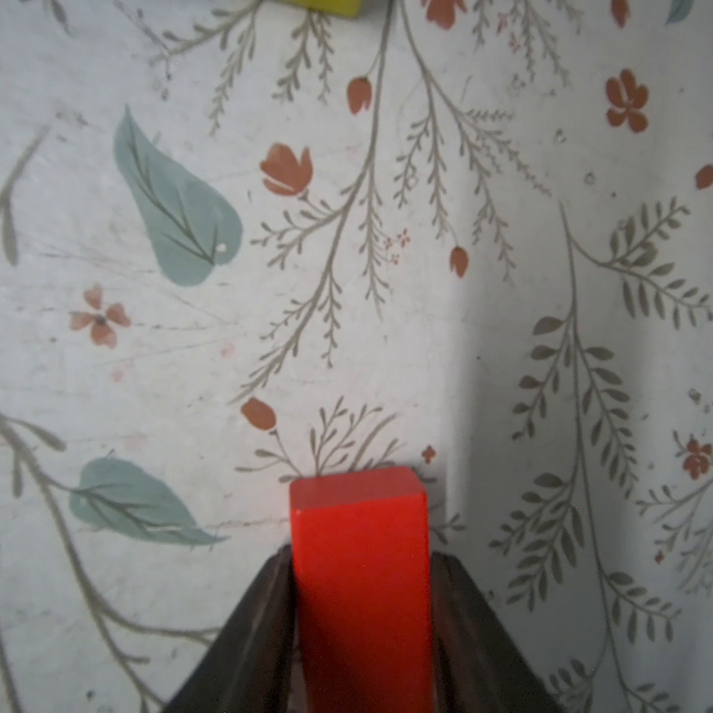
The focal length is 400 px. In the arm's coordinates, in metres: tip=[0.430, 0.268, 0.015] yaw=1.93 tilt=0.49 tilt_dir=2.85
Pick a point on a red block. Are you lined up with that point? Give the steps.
Red block: pixel (359, 592)
Where the gripper would land: (370, 577)
Error right in the image ≈ -0.006 m
Error up in the image ≈ 0.003 m
Image right, in the arm's axes = (cos(yaw), sin(yaw)) = (cos(1.93), sin(1.93)) = (-0.352, 0.936)
Image up, in the arm's axes = (-sin(yaw), cos(yaw)) = (-0.936, -0.352)
Move = error right · image right + error up · image up = -0.006 · (-0.352, 0.936) + 0.003 · (-0.936, -0.352) = (-0.001, -0.007) m
Target = tip + move = (0.430, 0.268) + (-0.001, -0.007) = (0.429, 0.261) m
Length of the move = √((-0.001)² + (-0.007)²) = 0.007 m
Lined up (within 0.02 m)? 0.007 < 0.02, so yes
